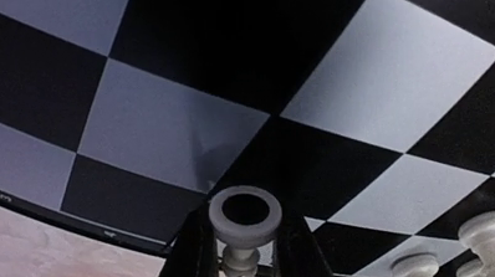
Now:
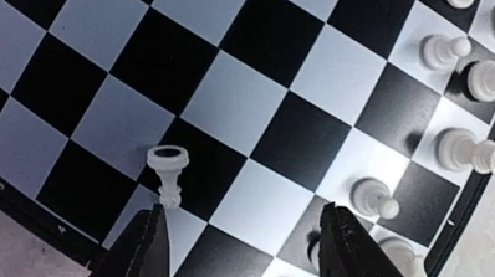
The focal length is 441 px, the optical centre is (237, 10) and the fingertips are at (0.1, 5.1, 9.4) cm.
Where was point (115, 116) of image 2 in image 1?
[144, 122]
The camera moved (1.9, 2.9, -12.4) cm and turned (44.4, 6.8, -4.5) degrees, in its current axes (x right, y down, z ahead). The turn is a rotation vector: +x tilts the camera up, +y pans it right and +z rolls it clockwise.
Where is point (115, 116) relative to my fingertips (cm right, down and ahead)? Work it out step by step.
Match in image 1: (144, 122)
Lens distortion: small
Corrected for the turn = (144, 122) rotated by (-44.4, -6.8, 4.5) degrees = (-65, 739)
Disparity in y = 739 − 116 = 623 px
Pixels from centre = 739 − 10 = 729 px
Depth = (focal length × move down − pixels from centre × move ahead) ÷ disparity = (441 × 2.9 − 729 × (-12.4)) ÷ 623 = (1278.9 − (-9039.6)) ÷ 623 = 10318.5 ÷ 623 = 16.6 cm
Right of the camera ≈ -4.8 cm
Down from the camera ≈ 4.1 cm
Offset = (right, down, depth) − fingertips = (-4.8, 4.1, 16.6) − (0.1, 5.1, 9.4) = (-4.9, -1.0, 7.2) cm
If I closed now, would that point be between the fingertips? no
